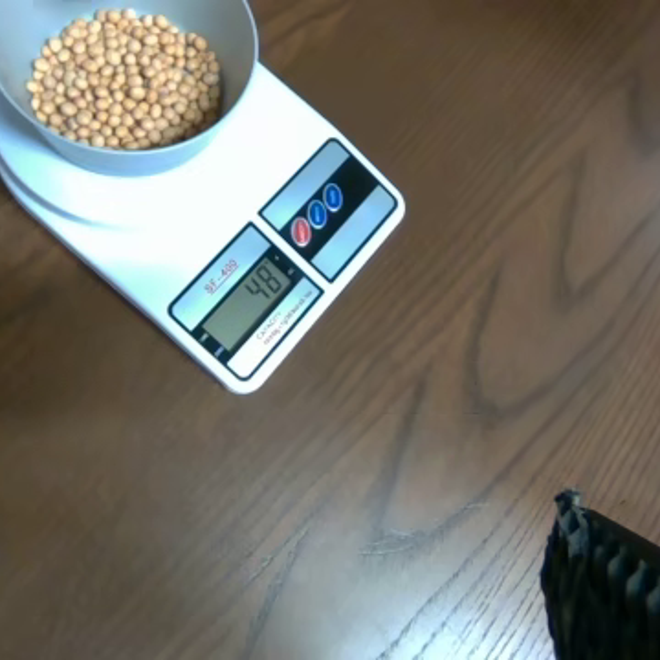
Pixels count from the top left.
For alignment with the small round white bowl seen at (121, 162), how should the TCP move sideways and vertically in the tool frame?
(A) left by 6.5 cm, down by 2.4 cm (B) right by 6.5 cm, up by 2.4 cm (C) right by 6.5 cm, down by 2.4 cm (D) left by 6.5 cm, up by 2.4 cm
D
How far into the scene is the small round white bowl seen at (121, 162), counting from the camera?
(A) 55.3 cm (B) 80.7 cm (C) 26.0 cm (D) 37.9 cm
C
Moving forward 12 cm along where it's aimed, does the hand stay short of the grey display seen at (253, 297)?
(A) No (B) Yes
B
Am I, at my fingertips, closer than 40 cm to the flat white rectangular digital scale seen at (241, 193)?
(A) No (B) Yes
B
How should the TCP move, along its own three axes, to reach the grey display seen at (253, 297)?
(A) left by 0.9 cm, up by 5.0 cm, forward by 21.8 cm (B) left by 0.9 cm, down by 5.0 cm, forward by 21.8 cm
B
